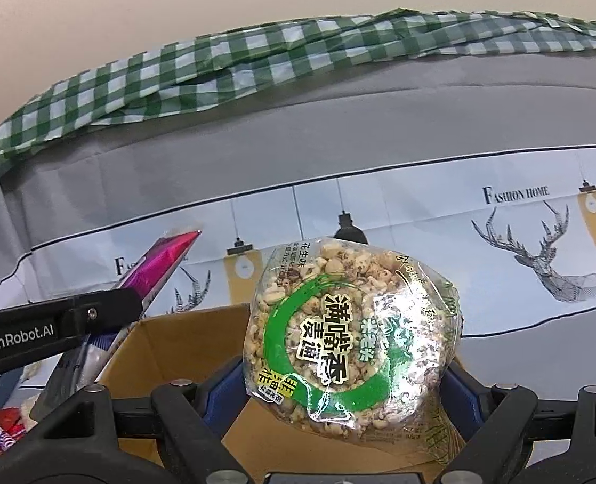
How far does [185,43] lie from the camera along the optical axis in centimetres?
64.0

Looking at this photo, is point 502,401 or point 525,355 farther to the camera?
point 525,355

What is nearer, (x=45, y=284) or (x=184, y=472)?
(x=184, y=472)

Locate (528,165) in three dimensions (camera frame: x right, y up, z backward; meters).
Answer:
(0.398, 0.142, -0.607)

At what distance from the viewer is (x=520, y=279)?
54.2 centimetres

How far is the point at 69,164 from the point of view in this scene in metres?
0.615

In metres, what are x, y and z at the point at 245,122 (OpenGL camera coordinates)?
(-0.087, 0.191, -0.618)

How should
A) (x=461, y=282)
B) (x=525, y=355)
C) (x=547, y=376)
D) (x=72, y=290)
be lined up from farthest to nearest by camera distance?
(x=72, y=290) > (x=461, y=282) > (x=525, y=355) > (x=547, y=376)

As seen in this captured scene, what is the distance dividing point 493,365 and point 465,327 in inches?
3.40

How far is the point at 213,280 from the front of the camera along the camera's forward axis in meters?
0.631

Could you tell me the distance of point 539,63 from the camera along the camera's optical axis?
1.989 ft

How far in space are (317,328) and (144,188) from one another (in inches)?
22.66

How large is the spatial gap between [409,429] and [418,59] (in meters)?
0.639

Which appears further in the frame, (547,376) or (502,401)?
(547,376)

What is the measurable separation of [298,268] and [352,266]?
0.065 feet

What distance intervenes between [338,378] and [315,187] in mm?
521

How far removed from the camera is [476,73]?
610 millimetres

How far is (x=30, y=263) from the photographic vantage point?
23.34 inches

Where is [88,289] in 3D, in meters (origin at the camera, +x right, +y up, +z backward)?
(-0.366, -0.075, -0.621)

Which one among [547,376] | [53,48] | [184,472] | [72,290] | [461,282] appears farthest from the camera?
[53,48]

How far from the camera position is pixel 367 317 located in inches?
5.12

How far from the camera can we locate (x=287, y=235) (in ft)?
2.050

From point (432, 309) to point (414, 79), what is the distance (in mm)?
585
